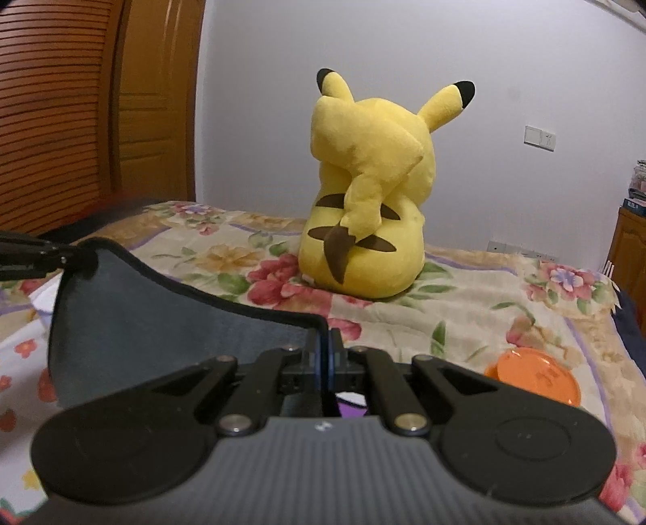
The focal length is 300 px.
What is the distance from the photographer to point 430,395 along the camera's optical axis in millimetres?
72

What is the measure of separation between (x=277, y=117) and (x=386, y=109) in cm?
125.6

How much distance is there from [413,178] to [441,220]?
104.5cm

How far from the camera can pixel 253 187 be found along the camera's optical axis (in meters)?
1.753

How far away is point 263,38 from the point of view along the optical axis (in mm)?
1353

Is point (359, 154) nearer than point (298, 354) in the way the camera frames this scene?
No

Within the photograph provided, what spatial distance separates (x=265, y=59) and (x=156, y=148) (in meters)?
0.817

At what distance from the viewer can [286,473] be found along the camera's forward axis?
4.2 centimetres

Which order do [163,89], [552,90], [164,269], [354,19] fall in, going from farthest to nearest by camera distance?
1. [163,89]
2. [354,19]
3. [552,90]
4. [164,269]

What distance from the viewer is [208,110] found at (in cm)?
164.9

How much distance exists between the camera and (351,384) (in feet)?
0.308

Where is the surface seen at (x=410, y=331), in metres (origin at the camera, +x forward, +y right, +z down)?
(0.460, 0.137, 0.106)

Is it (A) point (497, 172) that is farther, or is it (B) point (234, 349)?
(A) point (497, 172)

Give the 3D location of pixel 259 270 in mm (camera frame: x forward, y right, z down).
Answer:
(626, -142, 11)

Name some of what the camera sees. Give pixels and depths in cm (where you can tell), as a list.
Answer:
- orange plate [537, 376]: 15.8 cm
- wooden wardrobe [81, 113]
- towel [162, 323]: 17.9 cm

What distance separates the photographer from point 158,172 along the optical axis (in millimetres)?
1528

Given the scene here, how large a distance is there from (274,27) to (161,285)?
178.9cm

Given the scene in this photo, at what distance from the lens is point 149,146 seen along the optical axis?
140.3cm
